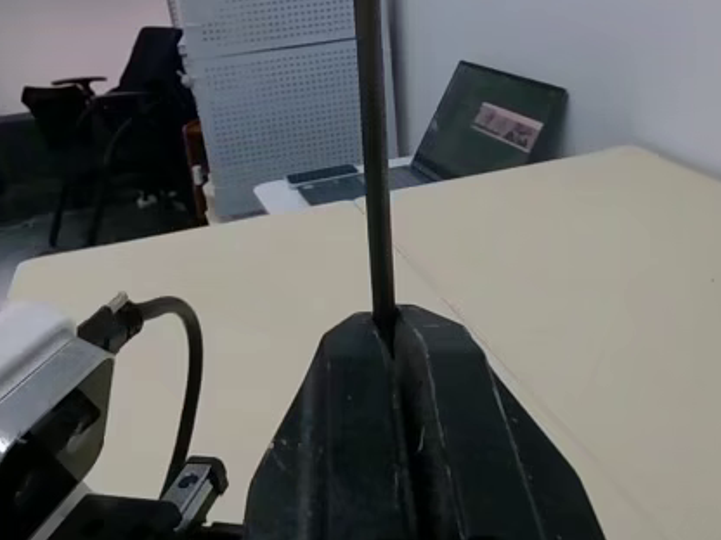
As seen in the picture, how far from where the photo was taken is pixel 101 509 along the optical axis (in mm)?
174

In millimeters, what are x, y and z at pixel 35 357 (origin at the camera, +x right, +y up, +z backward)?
(-71, -19, -145)

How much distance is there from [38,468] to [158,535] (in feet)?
0.128

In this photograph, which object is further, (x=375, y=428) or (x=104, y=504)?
(x=104, y=504)

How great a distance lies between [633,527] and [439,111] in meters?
0.877

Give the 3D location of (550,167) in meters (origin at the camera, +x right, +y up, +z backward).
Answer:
(0.225, 0.122, -0.824)

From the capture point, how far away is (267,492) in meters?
0.064

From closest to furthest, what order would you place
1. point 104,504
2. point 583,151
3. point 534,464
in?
point 534,464, point 104,504, point 583,151

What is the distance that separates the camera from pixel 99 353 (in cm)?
15.4

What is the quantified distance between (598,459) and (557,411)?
0.152ft

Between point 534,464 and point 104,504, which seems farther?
point 104,504

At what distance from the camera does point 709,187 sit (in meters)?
0.730

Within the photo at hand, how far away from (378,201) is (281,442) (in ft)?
0.128

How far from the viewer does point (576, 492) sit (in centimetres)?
6.6

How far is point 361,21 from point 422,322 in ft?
0.127

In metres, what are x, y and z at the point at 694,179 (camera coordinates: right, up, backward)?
(0.358, 0.098, -0.753)

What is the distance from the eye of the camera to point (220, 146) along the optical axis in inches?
54.21

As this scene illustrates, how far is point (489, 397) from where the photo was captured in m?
0.073

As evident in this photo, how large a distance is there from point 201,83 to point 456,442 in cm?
135.3

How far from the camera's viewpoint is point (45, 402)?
137 millimetres

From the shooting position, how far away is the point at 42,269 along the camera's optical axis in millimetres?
694

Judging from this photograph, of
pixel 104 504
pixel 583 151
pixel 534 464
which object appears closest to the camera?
pixel 534 464
